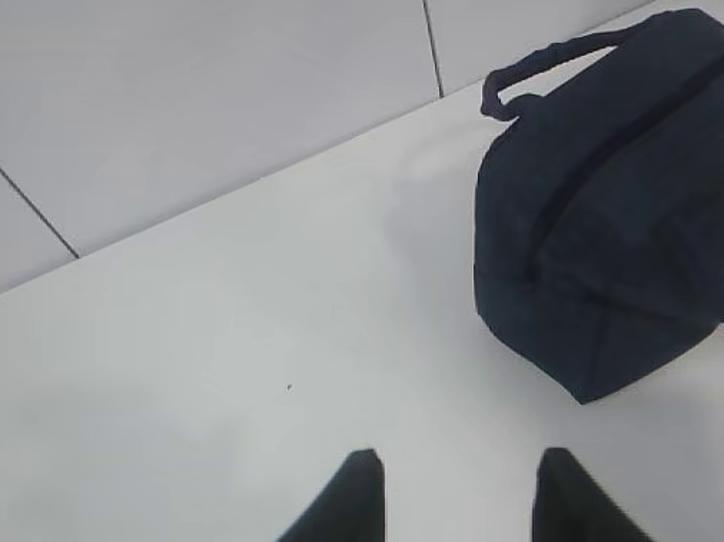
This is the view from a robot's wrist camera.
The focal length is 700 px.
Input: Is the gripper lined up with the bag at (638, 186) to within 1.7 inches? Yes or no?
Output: No
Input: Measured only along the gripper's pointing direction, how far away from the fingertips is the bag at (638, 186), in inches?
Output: 10.5
